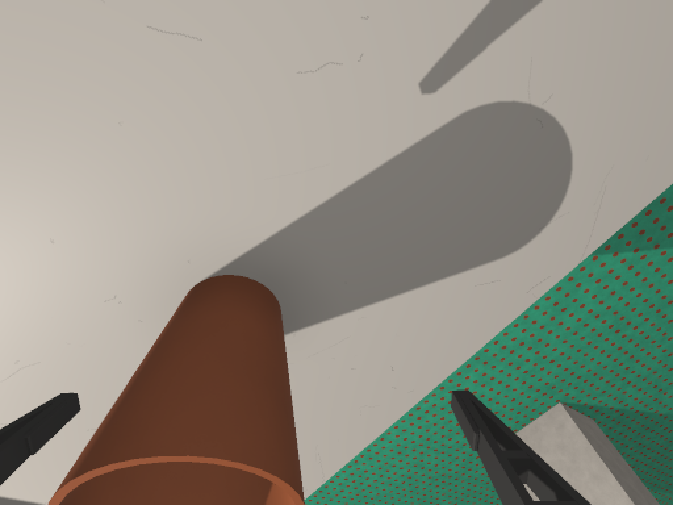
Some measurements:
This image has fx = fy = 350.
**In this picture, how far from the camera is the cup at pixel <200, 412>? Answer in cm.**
Looks like 11.9 centimetres.

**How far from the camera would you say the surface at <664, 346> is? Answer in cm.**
The depth is 170.6 centimetres.

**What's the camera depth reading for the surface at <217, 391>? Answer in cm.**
Approximately 12.9 centimetres.

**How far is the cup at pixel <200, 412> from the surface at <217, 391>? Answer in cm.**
Approximately 1.1 centimetres.

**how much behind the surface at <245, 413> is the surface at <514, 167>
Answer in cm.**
6.4 centimetres farther.

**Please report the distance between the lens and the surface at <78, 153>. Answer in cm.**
Around 16.5 centimetres.

